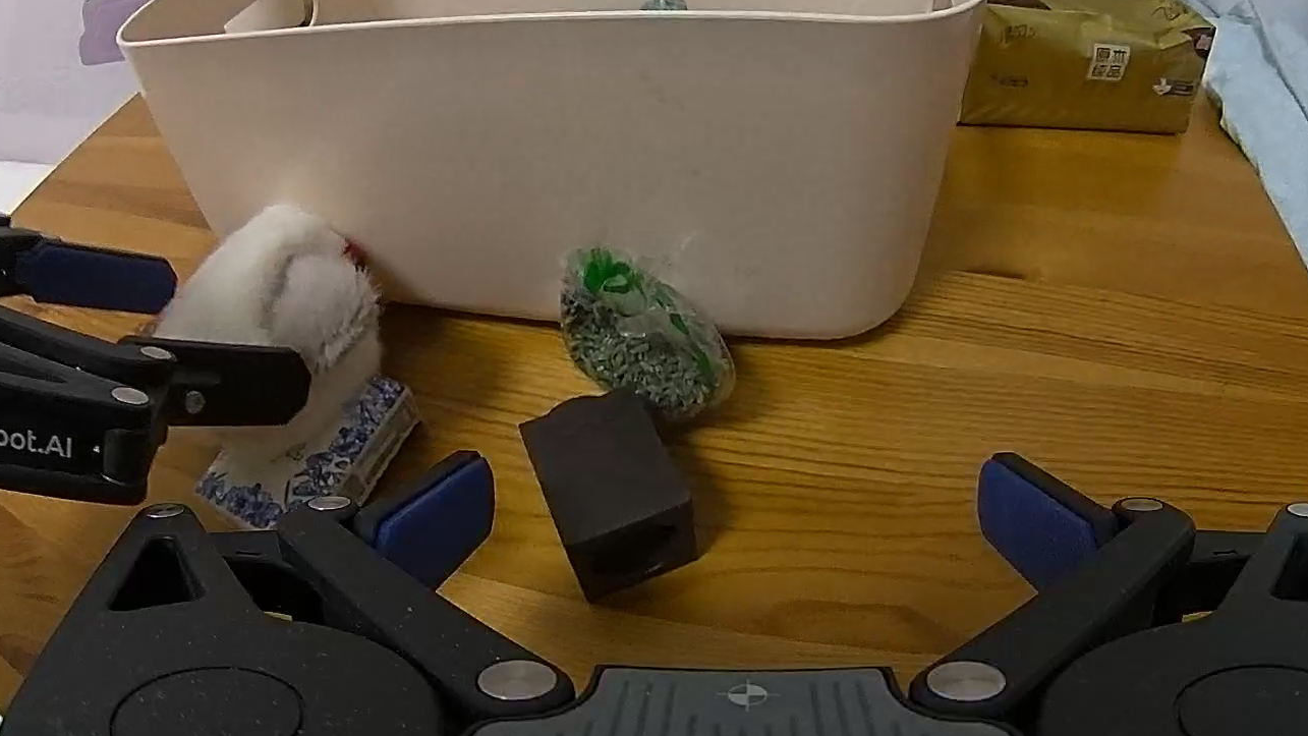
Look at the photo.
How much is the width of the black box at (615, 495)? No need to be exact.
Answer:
roughly 3 centimeters
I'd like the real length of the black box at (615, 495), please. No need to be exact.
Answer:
roughly 5 centimeters
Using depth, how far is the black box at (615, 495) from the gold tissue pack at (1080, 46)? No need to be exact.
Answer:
roughly 28 centimeters
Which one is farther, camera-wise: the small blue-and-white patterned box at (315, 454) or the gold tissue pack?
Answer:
the gold tissue pack
